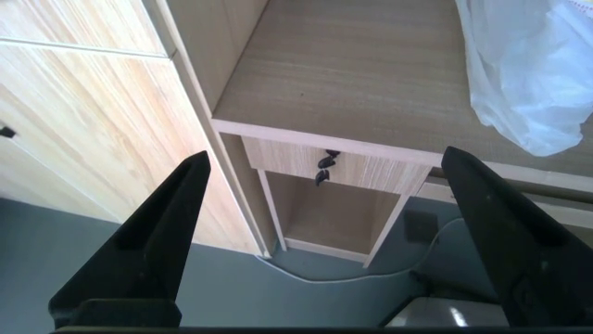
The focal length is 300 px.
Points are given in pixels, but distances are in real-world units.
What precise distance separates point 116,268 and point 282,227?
2.575 feet

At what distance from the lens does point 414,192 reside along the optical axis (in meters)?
0.491

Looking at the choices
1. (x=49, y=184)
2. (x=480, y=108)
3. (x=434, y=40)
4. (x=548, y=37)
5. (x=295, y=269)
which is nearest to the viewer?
(x=548, y=37)

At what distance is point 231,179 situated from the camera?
54.4cm

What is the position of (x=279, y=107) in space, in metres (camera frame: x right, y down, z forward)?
(-0.024, -0.089, 0.419)

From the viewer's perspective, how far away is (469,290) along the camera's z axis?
36.46 inches

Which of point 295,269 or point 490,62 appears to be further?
point 295,269

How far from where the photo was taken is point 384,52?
1.519 ft

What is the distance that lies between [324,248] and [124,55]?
2.432ft

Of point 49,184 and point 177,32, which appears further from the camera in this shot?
point 49,184

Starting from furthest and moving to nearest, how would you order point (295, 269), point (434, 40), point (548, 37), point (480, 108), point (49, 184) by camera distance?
point (295, 269) → point (49, 184) → point (434, 40) → point (480, 108) → point (548, 37)

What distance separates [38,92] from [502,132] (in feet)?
2.026

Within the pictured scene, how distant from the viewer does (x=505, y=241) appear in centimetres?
8.9

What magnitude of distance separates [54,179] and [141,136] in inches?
16.35

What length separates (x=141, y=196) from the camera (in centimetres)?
67.2

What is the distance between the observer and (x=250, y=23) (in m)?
0.486

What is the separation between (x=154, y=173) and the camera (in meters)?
0.562

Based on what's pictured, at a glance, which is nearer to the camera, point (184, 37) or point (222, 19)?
point (184, 37)

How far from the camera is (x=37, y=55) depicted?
348 millimetres

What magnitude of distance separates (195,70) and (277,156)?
7.17 inches

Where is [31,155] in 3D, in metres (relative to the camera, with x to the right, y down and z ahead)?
(-0.540, -0.032, 0.603)

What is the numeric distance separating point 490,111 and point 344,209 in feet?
2.035

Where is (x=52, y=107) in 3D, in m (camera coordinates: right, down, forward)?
(-0.359, -0.094, 0.436)
